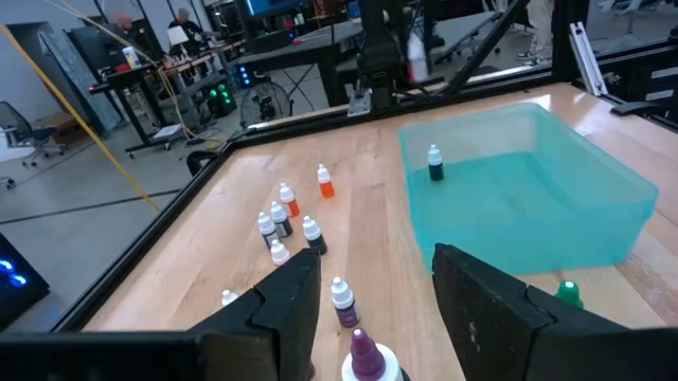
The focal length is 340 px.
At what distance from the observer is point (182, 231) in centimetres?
52.4

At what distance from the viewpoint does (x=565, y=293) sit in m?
0.236

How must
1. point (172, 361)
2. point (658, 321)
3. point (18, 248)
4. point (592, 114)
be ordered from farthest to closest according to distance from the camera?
point (18, 248) > point (592, 114) > point (658, 321) > point (172, 361)

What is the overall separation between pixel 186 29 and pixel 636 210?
5.081m

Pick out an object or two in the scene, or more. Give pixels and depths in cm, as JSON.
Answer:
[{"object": "purple-topped bottle", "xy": [364, 355], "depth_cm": 14.5}]

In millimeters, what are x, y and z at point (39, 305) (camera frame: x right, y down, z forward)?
(-1809, 667, 2031)

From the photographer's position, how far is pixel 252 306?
0.218 feet

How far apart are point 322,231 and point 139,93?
4183 millimetres

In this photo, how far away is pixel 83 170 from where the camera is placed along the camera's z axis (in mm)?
4305

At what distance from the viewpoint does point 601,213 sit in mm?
256

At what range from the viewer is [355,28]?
1.141 meters

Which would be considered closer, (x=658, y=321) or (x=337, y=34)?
(x=658, y=321)

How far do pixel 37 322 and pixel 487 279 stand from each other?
260.2 centimetres

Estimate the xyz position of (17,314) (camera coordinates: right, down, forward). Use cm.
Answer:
(-194.1, 72.3, 203.4)

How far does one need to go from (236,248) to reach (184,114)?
4.347m

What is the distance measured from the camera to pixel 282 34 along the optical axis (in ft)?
3.980

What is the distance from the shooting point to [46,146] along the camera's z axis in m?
4.839

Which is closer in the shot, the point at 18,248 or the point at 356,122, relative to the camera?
the point at 356,122
